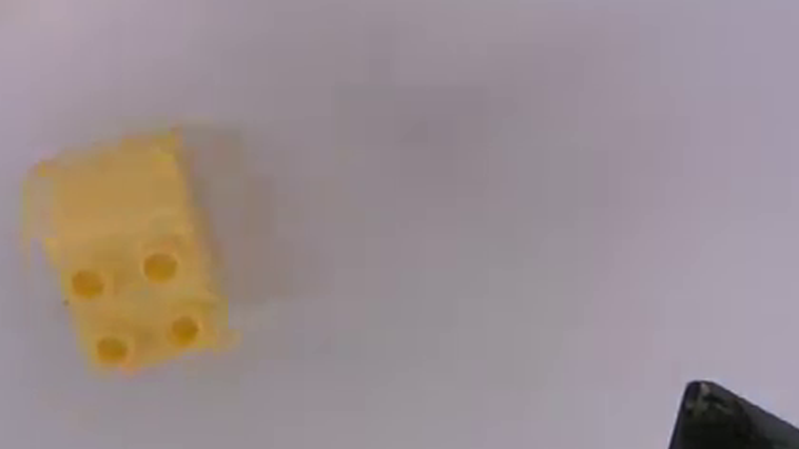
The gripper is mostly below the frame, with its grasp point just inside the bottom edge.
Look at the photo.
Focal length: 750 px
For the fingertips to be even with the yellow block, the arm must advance 63 mm.
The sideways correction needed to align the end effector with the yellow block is 38 mm left.
